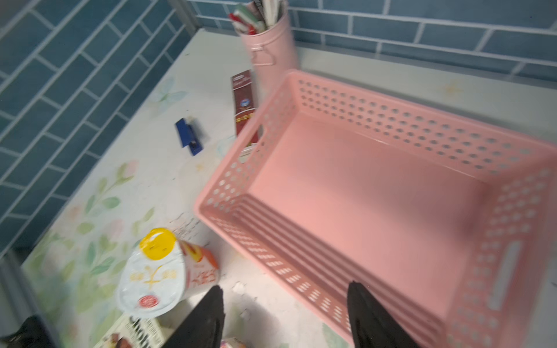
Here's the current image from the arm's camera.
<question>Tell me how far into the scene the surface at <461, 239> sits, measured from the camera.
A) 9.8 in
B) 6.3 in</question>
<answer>A</answer>
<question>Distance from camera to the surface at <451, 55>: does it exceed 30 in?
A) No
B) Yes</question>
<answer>A</answer>
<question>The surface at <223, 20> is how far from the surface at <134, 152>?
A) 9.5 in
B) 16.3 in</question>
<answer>B</answer>
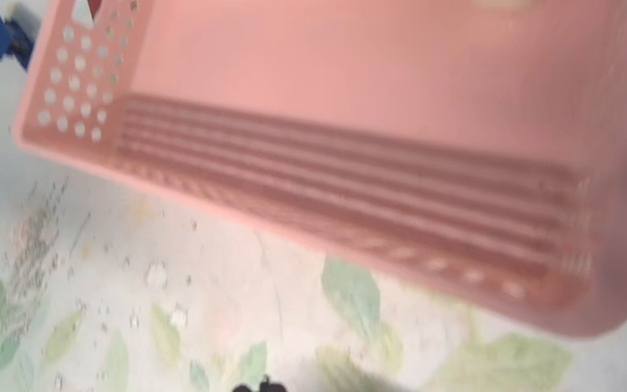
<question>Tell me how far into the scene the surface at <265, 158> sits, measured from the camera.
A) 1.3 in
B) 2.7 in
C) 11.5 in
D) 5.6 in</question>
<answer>C</answer>
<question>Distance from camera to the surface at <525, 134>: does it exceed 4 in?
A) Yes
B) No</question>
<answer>A</answer>
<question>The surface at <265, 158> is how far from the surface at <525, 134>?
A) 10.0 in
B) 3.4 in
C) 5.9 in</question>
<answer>C</answer>
